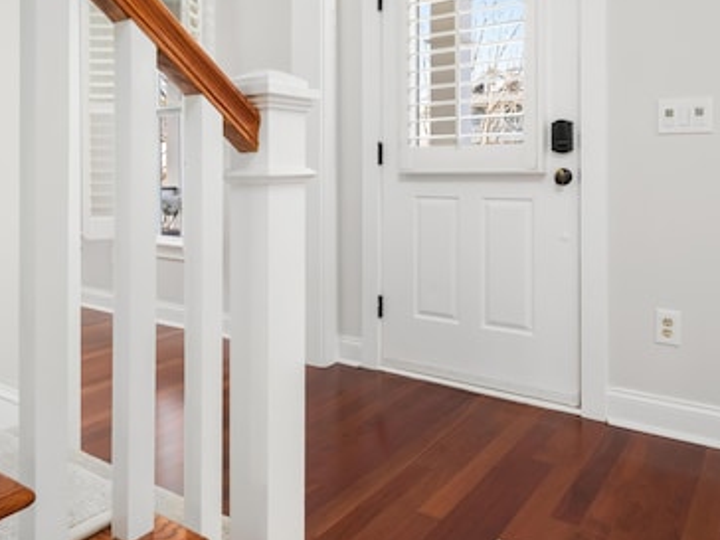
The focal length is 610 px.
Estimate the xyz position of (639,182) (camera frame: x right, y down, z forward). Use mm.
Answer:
(1028, -322, 2187)

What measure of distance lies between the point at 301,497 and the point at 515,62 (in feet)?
6.26

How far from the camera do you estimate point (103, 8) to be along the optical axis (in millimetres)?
851

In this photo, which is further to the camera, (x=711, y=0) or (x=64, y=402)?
(x=711, y=0)

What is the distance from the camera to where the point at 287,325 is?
3.85 ft

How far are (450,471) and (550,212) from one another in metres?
1.07

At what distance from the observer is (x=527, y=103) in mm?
2414

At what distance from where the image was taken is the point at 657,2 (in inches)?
81.3

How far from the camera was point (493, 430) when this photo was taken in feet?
7.57

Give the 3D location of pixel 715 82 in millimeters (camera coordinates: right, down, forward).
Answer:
(1214, -642, 1990)

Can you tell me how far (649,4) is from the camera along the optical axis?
6.83ft

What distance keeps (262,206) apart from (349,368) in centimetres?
203

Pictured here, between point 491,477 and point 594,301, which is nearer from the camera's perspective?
point 491,477

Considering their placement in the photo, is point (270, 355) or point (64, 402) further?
point (270, 355)

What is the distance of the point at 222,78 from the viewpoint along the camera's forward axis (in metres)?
0.99

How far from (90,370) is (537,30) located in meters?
2.53

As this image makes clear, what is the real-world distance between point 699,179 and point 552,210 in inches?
21.5

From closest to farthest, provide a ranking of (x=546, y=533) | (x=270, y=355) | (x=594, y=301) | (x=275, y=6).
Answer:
(x=270, y=355) → (x=546, y=533) → (x=594, y=301) → (x=275, y=6)

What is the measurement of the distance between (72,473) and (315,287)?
1.93m

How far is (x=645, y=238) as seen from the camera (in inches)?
86.5

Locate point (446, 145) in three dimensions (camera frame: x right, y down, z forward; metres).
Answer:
(0.38, -0.56, 2.67)

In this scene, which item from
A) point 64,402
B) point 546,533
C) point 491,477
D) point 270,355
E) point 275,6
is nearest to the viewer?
point 64,402

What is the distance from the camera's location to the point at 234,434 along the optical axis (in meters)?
1.19
